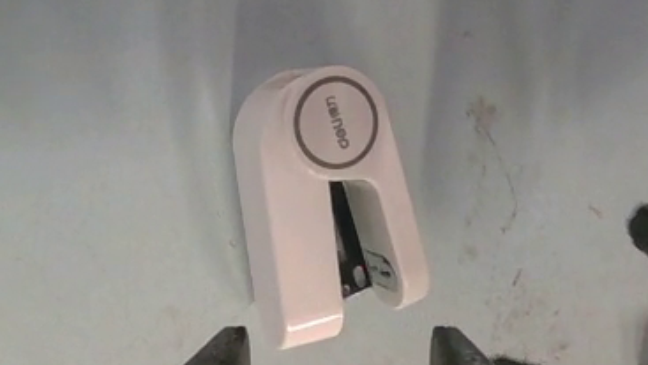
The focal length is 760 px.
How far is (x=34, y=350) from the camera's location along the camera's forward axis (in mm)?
176

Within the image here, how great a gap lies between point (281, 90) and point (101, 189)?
0.048m

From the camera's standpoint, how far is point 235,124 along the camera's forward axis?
0.190 metres

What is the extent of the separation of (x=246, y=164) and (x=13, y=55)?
0.183 ft

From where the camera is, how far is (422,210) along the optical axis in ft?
0.717

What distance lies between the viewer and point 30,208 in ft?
0.570

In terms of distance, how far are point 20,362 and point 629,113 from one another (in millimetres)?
198

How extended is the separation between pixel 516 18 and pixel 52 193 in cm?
13.9

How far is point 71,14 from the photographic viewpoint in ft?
0.574

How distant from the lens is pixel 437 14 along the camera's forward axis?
0.706ft

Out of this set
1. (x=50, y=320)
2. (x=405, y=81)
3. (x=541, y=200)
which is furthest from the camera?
(x=541, y=200)

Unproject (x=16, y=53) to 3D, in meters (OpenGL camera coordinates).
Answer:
(-0.067, 0.028, -0.170)

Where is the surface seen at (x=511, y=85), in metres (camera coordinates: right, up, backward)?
(0.056, 0.029, -0.228)

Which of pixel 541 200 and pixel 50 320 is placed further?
pixel 541 200

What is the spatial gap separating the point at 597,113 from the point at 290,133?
0.118 meters

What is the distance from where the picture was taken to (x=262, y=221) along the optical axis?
17.8 cm

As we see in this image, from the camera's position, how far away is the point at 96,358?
18.2 cm

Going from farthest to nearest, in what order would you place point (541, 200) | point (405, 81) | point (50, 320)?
point (541, 200)
point (405, 81)
point (50, 320)

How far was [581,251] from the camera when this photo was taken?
24.6 cm

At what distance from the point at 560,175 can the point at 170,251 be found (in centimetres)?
12.6

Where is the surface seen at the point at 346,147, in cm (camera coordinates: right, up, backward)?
(0.6, 0.8, -17.9)

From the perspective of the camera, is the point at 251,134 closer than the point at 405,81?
Yes
